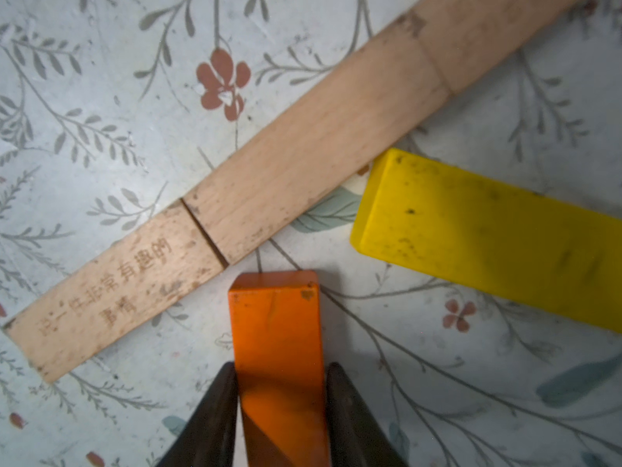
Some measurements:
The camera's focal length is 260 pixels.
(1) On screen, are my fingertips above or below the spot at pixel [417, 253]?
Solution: In the image, the fingertips are below the spot at pixel [417, 253].
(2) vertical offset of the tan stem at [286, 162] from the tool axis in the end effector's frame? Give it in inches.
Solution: Go 2.8 inches up.
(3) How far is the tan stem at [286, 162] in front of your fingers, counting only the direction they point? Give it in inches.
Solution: Roughly 0.5 inches.
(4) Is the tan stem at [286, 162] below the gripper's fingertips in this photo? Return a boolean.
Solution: False.
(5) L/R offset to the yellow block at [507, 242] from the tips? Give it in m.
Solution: Looks like 0.064 metres right.
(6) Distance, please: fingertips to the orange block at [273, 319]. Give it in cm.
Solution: Roughly 2.8 centimetres.
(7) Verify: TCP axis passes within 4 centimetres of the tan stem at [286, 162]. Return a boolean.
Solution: false
